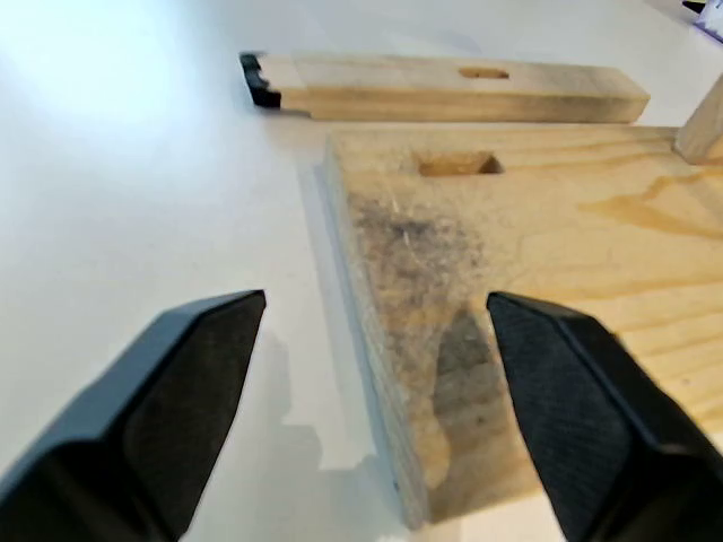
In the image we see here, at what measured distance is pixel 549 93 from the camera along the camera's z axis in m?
0.204

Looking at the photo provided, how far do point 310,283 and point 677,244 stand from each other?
154 millimetres

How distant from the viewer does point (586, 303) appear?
0.117 m

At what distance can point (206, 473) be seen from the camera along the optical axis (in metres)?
0.071

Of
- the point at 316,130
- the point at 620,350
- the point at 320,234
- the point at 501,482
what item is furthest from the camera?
the point at 316,130

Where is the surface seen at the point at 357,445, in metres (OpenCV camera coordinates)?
(-0.003, 0.047, 0.103)

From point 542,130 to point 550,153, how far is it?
0.060 feet

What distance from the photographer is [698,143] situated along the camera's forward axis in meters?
0.179

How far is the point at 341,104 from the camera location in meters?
0.186

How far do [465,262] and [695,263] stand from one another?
0.103 metres

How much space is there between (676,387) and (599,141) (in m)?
0.124

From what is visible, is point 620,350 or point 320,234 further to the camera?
point 320,234

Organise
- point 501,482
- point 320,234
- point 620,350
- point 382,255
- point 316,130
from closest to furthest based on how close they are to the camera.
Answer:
1. point 620,350
2. point 501,482
3. point 382,255
4. point 320,234
5. point 316,130

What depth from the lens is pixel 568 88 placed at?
0.686 ft

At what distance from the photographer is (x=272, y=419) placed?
10.4 cm

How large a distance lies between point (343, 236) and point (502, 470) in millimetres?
93

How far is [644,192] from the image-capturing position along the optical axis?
15.8cm

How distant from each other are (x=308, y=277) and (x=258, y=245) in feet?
0.082

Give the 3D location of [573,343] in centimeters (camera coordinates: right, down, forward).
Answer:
(3.9, 1.0, 6.4)

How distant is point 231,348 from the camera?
80mm

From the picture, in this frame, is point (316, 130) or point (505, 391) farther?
point (316, 130)

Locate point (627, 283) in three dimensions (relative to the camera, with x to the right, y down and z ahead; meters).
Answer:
(0.095, -0.001, 0.124)
